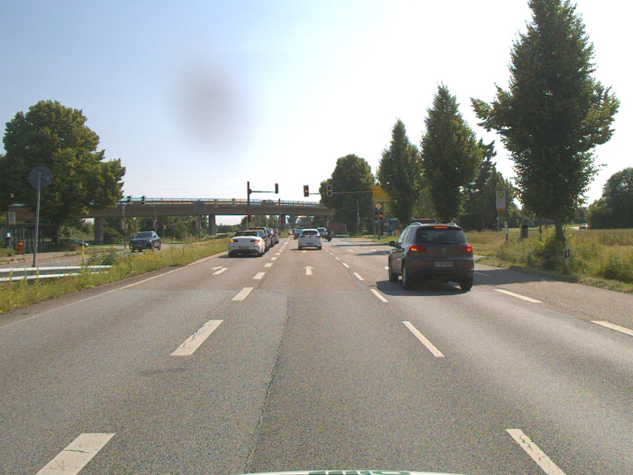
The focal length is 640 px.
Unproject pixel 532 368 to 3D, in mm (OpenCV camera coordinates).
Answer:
(2465, 1422, 7261)

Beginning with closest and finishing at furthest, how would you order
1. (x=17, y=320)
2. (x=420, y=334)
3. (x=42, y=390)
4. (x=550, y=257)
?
(x=42, y=390), (x=420, y=334), (x=17, y=320), (x=550, y=257)

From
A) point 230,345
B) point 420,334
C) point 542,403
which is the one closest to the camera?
point 542,403

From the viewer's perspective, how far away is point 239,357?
777 centimetres

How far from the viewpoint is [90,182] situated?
64.9 metres

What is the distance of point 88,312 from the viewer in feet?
38.9

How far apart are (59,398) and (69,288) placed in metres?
10.2

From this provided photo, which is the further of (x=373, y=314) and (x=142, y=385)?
(x=373, y=314)

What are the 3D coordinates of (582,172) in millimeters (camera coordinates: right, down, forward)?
(10646, -2485, 25415)

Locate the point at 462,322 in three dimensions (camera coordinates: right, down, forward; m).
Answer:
(2.47, 1.37, 10.77)

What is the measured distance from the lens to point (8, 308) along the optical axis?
12.3m

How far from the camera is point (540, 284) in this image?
1852cm

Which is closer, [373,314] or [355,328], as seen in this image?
[355,328]

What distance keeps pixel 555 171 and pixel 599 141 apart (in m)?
2.11

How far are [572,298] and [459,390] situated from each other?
31.7ft

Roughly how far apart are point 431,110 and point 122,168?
35067mm

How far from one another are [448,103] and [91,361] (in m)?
42.2

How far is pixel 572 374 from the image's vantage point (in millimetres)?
6910

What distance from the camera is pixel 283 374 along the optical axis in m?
6.82

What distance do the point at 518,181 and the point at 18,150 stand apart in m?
55.7

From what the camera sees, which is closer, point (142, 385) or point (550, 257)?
point (142, 385)

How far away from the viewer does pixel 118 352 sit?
804 centimetres

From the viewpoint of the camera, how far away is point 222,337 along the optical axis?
930 cm
